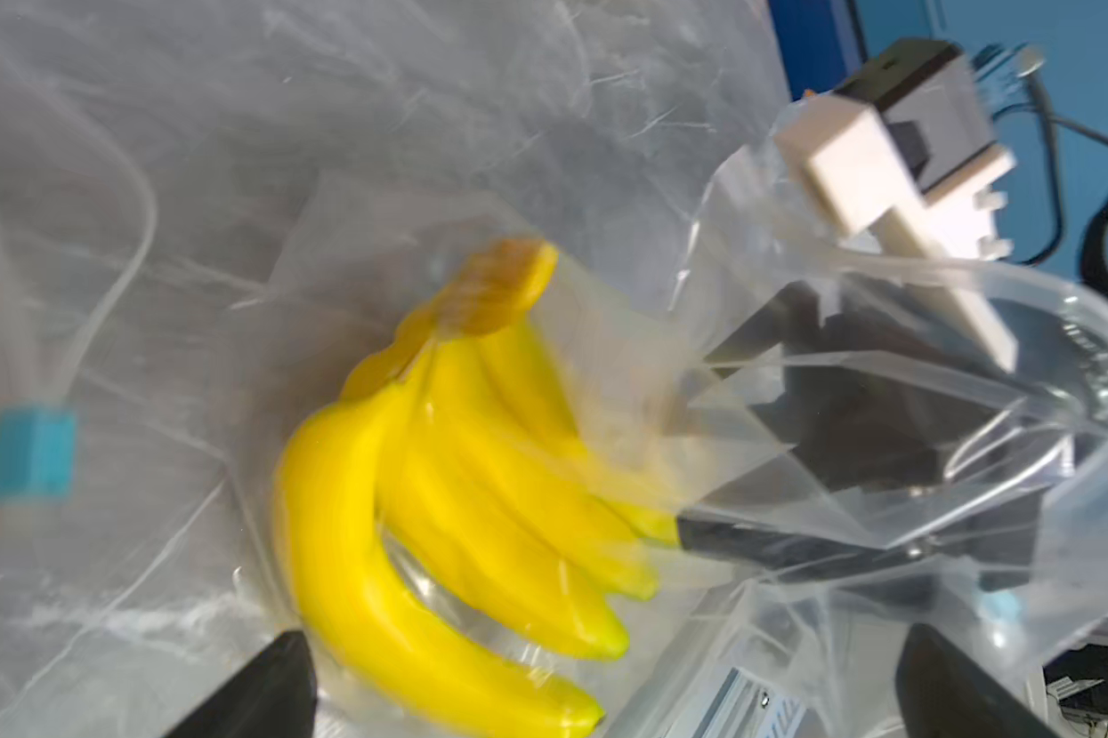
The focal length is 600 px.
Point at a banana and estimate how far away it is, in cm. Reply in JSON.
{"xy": [479, 551], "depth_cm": 22.8}
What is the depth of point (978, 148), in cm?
16.2
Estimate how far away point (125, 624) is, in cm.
17.6
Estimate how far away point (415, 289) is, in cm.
26.7
